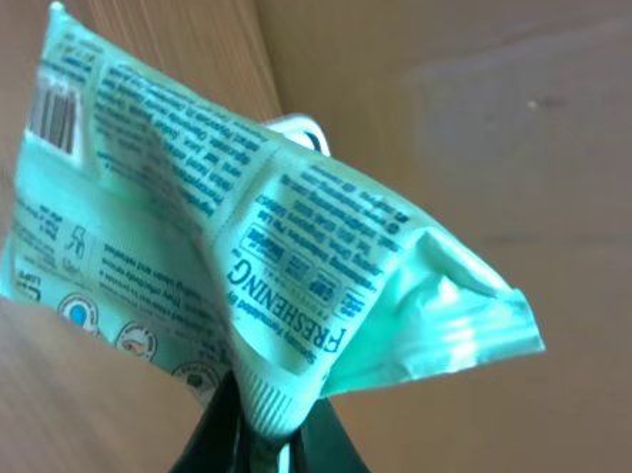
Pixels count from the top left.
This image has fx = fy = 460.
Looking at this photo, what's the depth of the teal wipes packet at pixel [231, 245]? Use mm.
about 79 millimetres
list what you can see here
A teal printed packet, dark gripper fingers, a small partly hidden white and dark item behind the packet, and brown surfaces, one with a wood-like grain.
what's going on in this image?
A dark gripper is holding a crumpled teal packet covered in printed text, with blurry brown surfaces behind it.
